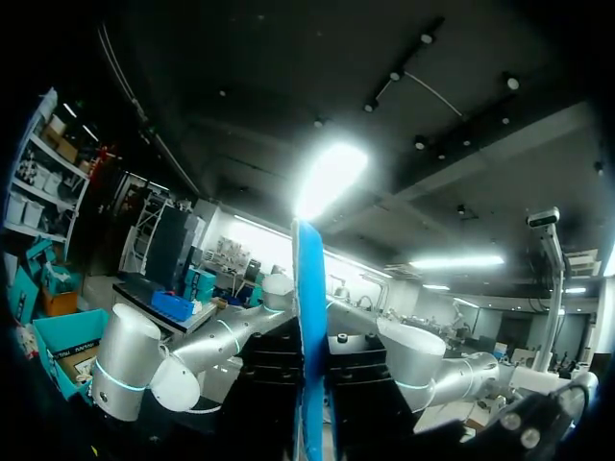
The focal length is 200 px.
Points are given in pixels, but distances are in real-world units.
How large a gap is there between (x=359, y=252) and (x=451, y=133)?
11.433ft

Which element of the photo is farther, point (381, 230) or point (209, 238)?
point (209, 238)

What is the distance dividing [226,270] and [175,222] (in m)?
2.945

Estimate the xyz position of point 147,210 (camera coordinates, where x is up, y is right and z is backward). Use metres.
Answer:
(0.563, -3.505, -3.184)

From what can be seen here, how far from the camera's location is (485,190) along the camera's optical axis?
164.6 centimetres

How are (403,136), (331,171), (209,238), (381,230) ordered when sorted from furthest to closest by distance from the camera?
(209,238) > (381,230) > (331,171) > (403,136)

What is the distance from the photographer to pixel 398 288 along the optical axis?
4666 millimetres

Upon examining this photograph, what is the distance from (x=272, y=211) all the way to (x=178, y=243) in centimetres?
294.8

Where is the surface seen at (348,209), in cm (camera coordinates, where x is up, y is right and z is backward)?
(45.7, 56.9, -331.4)

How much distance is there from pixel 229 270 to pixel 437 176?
4283mm

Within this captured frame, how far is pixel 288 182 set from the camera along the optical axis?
10.050ft

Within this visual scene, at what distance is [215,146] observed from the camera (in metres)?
2.626

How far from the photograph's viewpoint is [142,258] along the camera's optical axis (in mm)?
2889

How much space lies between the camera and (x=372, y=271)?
15.630 ft

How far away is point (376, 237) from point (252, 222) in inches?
109.85

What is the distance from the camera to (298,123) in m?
1.904

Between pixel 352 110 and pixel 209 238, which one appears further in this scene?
pixel 209 238

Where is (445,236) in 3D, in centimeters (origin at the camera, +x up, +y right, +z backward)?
(1.2, 216.3, -284.7)

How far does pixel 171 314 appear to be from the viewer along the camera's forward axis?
1.088 meters

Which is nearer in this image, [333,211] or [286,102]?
[286,102]

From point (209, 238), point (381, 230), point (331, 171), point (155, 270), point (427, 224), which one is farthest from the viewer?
point (209, 238)

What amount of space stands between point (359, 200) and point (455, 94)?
206.6 cm

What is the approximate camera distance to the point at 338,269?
4.646 meters
